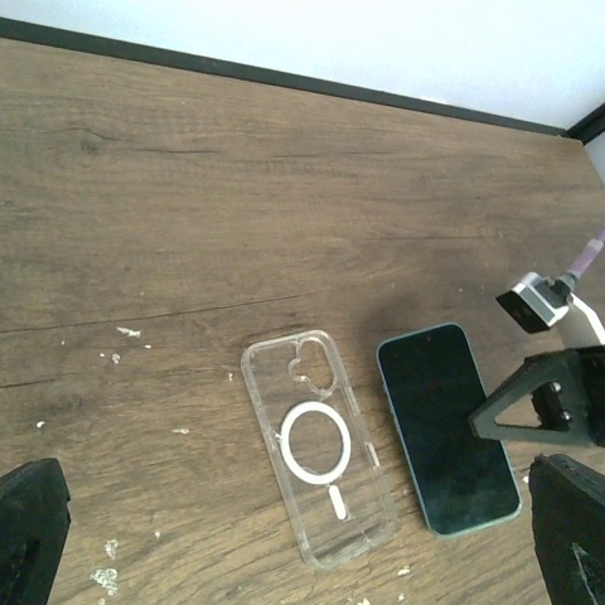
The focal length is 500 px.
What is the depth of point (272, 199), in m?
0.417
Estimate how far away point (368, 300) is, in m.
0.422
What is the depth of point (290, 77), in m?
0.519
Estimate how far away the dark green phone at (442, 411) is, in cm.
35.4
